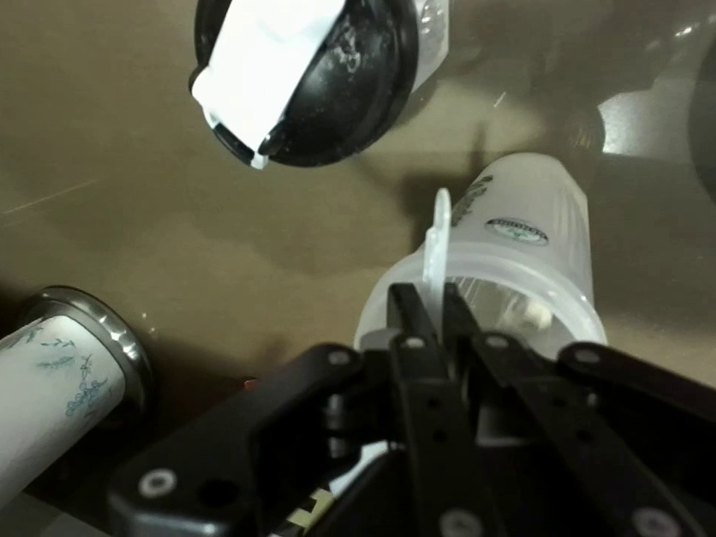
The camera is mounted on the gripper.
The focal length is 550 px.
The handle at (436, 256) lies at roughly 16.8cm from the camera.
Measured from the camera, the surface at (516, 151) is 34.4cm away.
The depth of the surface at (300, 51) exceeds that of the surface at (121, 475) by 10.5cm.
The z-distance from the camera to the surface at (221, 234) is 46.4cm.
